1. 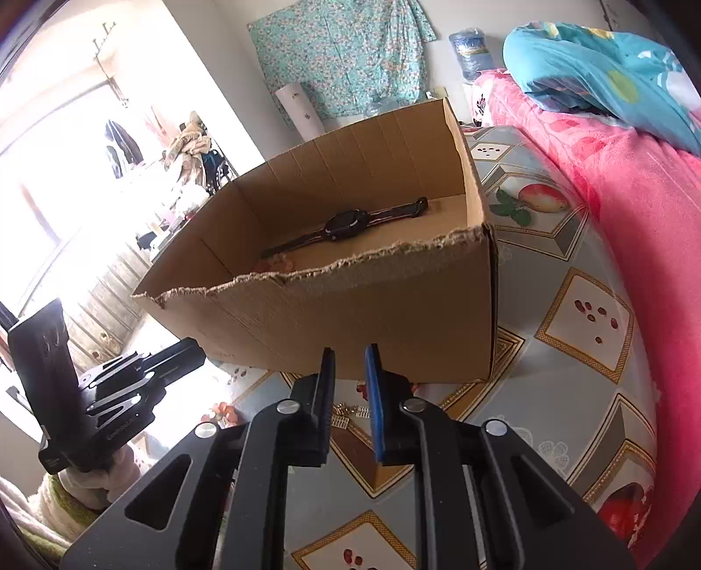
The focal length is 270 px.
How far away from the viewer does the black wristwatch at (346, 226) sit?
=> 29.5 cm
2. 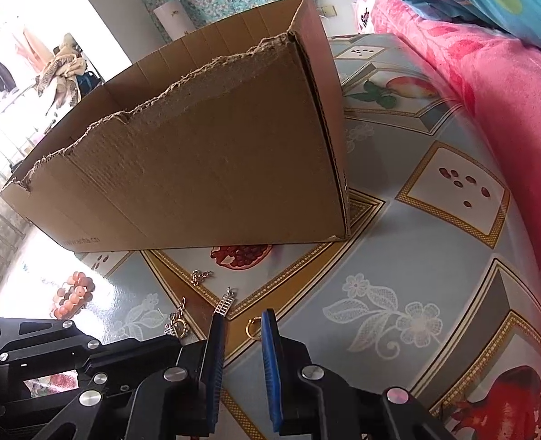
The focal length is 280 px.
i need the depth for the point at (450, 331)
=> 9.8 cm
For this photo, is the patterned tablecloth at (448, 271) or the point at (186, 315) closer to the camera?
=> the patterned tablecloth at (448, 271)
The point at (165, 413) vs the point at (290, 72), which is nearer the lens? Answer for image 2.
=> the point at (165, 413)
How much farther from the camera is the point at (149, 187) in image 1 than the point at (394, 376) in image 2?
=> 192.6 cm
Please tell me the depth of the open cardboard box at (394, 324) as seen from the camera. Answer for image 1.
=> 11.2 cm
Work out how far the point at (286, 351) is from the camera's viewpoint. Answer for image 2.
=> 8.7 cm
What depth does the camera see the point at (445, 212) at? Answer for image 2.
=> 13.8 cm
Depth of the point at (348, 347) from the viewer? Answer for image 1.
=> 13.7 cm
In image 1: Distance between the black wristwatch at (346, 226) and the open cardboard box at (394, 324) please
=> 20.3 cm
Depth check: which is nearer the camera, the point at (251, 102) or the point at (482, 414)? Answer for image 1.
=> the point at (482, 414)
